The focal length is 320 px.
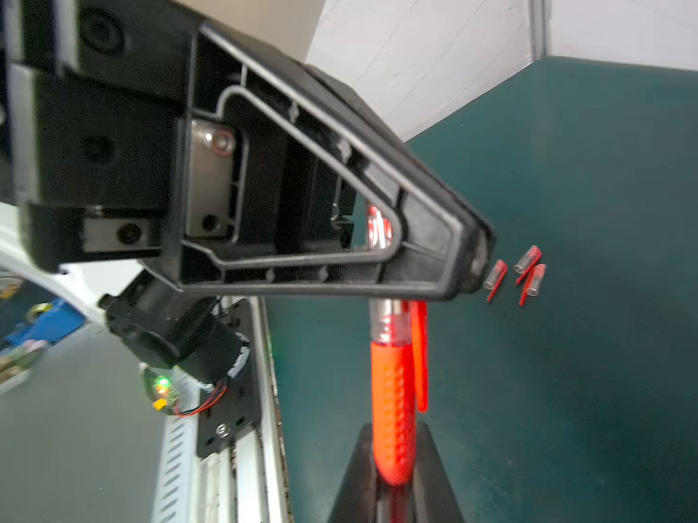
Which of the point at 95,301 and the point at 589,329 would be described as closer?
the point at 589,329

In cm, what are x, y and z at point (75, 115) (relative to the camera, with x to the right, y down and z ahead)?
(-6.4, -3.2, 8.6)

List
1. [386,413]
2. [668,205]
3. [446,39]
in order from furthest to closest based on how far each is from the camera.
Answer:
[446,39] > [668,205] > [386,413]

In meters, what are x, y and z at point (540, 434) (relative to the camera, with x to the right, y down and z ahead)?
(0.146, 0.124, 0.229)

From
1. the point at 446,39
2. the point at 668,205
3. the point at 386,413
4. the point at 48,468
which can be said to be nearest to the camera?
the point at 386,413

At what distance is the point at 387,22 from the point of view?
1.860 feet

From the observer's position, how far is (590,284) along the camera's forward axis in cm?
28.5

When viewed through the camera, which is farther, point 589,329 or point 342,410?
point 342,410

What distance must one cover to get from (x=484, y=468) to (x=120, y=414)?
449 mm

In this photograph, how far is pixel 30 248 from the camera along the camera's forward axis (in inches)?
3.55

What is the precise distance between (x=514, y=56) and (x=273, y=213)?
793 millimetres

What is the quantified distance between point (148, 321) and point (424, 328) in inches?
12.40

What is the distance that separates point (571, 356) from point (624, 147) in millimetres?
305

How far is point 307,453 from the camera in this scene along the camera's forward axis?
30.4 centimetres

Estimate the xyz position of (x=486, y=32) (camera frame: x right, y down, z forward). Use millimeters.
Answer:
(282, -436, 626)

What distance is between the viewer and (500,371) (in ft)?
0.891

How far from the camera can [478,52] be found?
639 mm

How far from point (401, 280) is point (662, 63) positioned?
2.261 ft

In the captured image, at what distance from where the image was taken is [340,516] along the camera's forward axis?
0.208 ft

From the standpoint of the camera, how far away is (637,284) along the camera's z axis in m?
0.265

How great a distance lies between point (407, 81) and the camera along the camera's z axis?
2.048 ft

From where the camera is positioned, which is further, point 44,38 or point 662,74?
point 662,74

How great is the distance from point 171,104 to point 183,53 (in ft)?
0.042
